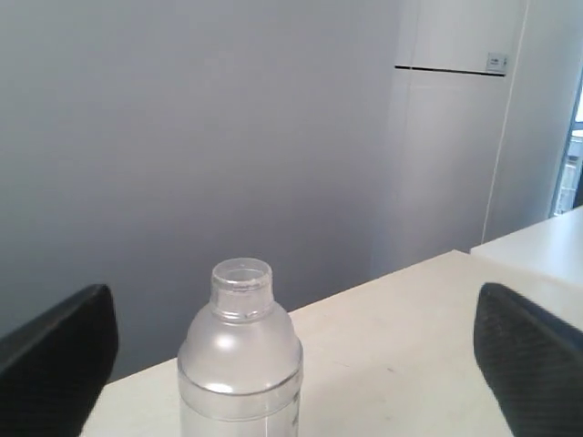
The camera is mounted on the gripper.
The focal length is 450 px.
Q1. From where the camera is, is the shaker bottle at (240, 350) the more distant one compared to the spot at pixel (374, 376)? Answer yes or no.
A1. no

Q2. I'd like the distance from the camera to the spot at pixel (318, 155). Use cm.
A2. Somewhere near 105.3 centimeters.

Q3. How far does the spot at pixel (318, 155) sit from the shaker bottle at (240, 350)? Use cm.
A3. 79.2 centimeters or so.

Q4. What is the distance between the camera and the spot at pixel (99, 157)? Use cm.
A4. Looks like 73.1 centimeters.

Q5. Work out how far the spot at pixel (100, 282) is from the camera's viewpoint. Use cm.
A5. The camera is 78.2 centimeters from the spot at pixel (100, 282).

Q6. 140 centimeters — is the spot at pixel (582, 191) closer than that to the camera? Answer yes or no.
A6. no

